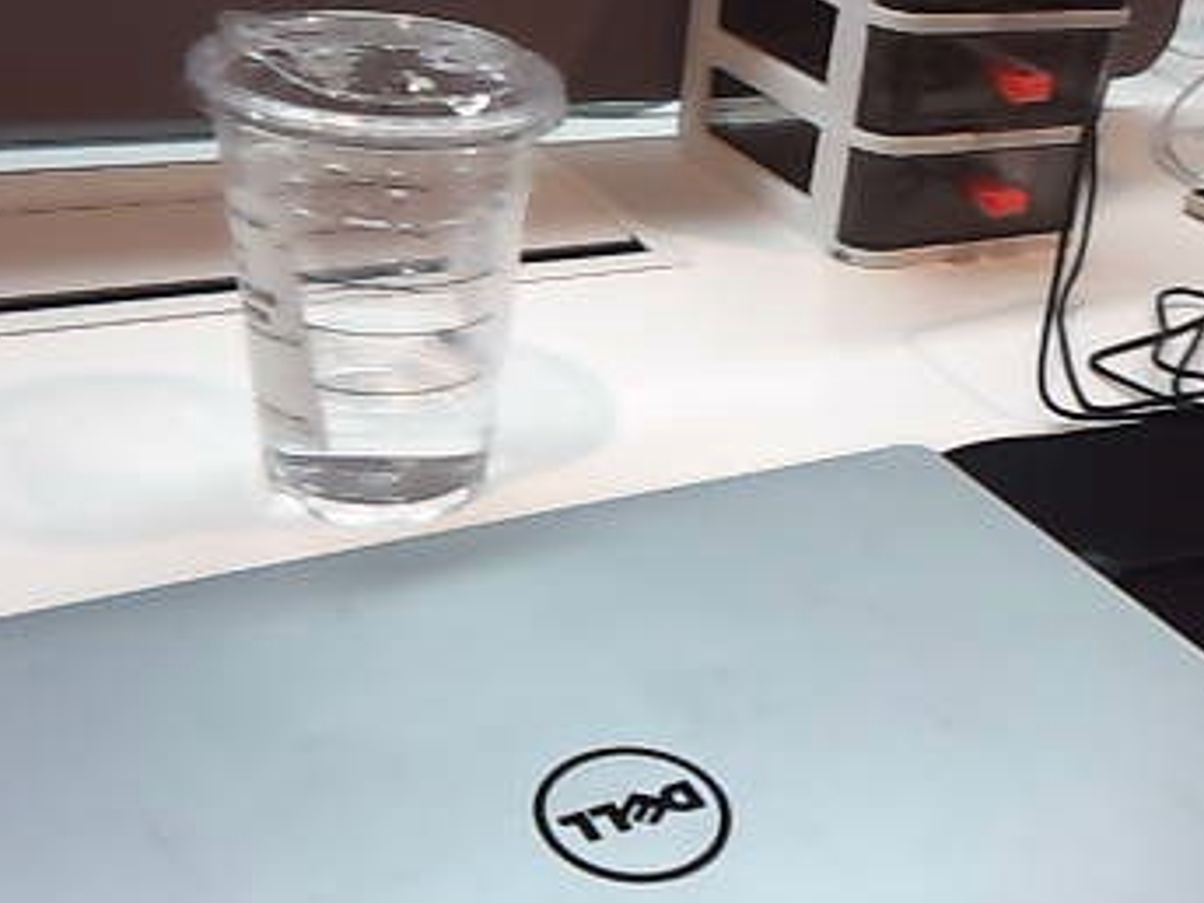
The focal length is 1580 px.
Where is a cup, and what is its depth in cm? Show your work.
Pixel: (379, 267)
Opposite edges: (376, 12), (376, 512)
Apparent size = 512 - 12 = 500 px
True size ≈ 13.6 cm
Distance from the camera = focal length * true size / apparent size = 1580 * 13.6 / 500 = 43.0 cm
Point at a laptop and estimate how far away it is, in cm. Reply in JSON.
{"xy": [631, 827], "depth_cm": 31.7}
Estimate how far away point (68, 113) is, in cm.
64.2
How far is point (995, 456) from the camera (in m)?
0.509
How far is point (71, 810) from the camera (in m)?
0.301
